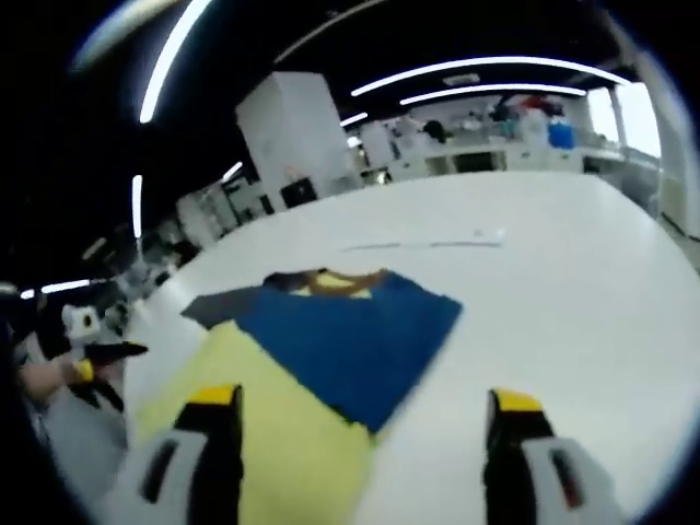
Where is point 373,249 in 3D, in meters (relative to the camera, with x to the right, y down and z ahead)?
(0.023, -0.059, 0.416)

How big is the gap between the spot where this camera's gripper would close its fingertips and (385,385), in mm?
54

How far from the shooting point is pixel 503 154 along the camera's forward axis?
1.538 metres

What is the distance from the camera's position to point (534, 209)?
1.170 feet

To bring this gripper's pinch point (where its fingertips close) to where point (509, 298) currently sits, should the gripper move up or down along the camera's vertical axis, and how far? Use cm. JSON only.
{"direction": "up", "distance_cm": 3.9}

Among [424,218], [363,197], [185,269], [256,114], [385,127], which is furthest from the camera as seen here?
[256,114]

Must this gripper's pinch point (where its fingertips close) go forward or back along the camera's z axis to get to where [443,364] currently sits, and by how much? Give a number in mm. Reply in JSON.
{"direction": "forward", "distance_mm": 49}

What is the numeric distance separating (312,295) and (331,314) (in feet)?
0.224

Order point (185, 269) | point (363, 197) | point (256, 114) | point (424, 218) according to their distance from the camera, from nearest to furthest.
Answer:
point (424, 218), point (363, 197), point (185, 269), point (256, 114)

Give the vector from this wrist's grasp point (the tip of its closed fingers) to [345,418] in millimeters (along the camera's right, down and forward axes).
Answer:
(-24, 52, 30)

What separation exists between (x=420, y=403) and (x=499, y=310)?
12.4 cm

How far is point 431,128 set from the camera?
4378 mm

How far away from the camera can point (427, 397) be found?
157mm

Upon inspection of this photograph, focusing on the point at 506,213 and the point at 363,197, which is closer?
the point at 506,213

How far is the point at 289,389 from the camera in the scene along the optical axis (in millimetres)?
200

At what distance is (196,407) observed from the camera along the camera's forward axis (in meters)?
0.068

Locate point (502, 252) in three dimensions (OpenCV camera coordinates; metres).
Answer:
(0.201, -0.043, 0.280)

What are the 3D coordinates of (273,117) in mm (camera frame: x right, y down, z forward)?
(-1121, -2134, 2241)

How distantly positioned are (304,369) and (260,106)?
11.170 feet

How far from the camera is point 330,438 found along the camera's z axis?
146 mm

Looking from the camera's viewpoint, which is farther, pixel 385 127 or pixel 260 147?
pixel 260 147

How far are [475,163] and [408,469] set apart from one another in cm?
331.1

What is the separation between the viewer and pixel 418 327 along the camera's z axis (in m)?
0.215

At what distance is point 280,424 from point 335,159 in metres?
3.114

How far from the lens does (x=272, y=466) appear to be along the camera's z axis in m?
0.131

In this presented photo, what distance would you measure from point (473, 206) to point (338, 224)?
0.366m

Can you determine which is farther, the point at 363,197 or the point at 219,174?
the point at 219,174
